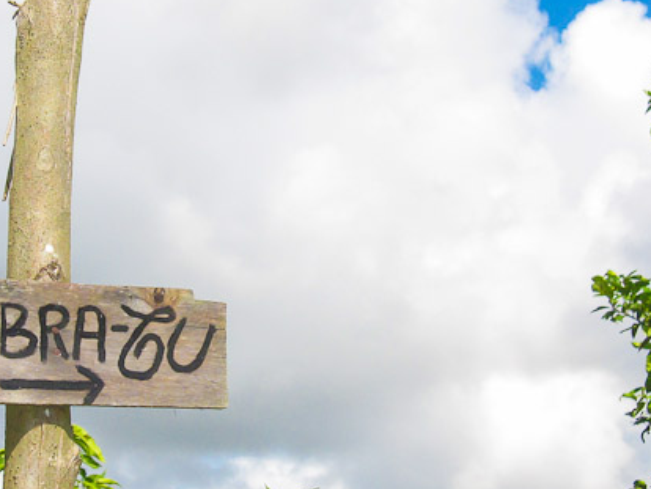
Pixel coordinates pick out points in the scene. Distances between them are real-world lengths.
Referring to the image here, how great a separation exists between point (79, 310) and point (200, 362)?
406mm

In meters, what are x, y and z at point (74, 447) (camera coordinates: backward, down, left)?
(-3.08, 0.62, 0.76)

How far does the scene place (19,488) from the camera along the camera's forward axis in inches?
116

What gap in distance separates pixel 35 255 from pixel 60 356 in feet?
1.12

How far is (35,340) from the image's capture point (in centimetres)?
300

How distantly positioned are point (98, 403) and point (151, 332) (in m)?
0.27

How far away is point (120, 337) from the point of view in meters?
3.09

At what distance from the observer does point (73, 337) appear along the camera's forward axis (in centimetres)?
304

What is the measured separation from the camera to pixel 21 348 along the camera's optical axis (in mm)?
2979

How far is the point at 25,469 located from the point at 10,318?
45 centimetres

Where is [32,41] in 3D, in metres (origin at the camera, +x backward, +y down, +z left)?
(-3.30, -0.66, 0.95)

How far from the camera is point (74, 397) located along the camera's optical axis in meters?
3.01

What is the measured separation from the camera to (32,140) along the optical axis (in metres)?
3.24

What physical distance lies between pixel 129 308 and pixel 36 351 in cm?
31

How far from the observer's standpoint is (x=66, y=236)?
10.6 feet

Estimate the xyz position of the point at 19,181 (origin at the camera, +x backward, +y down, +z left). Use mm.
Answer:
(-3207, -199, 966)

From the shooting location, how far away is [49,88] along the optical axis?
3.28 metres

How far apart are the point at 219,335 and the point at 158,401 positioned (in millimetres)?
284
